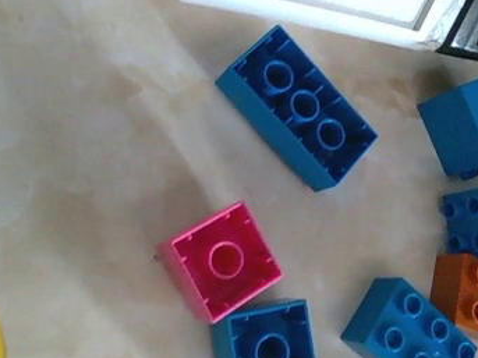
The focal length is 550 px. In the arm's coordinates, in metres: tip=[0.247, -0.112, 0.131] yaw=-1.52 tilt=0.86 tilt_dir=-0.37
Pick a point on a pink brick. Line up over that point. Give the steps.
Pink brick: pixel (219, 263)
Spot straight below the gripper: (132, 319)
Error right in the image ≈ 0.025 m
Error up in the image ≈ 0.019 m
Image right, in the arm's axes = (cos(yaw), sin(yaw)) = (cos(-1.52), sin(-1.52)) = (0.051, -0.999)
Image up, in the arm's axes = (-sin(yaw), cos(yaw)) = (0.999, 0.051)
Move = error right × image right + error up × image up = 0.025 × (0.051, -0.999) + 0.019 × (0.999, 0.051) = (0.020, -0.024) m
Goal = tip + move = (0.247, -0.112) + (0.020, -0.024) = (0.267, -0.136) m
Distance to move = √(0.020² + (-0.024)²) = 0.031 m
Lined up already (within 0.02 m)? 0.031 ≥ 0.02, so no
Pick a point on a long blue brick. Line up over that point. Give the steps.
Long blue brick: pixel (262, 346)
Spot straight below the gripper: (132, 319)
Error right in the image ≈ 0.045 m
Error up in the image ≈ -0.009 m
Image right, in the arm's axes = (cos(yaw), sin(yaw)) = (cos(-1.52), sin(-1.52)) = (0.051, -0.999)
Image up, in the arm's axes = (-sin(yaw), cos(yaw)) = (0.999, 0.051)
Move = error right × image right + error up × image up = 0.045 × (0.051, -0.999) + (-0.009) × (0.999, 0.051) = (-0.007, -0.045) m
Goal = tip + move = (0.247, -0.112) + (-0.007, -0.045) = (0.240, -0.157) m
Distance to move = √((-0.007)² + (-0.045)²) = 0.046 m
Lined up already (within 0.02 m)? 0.046 ≥ 0.02, so no
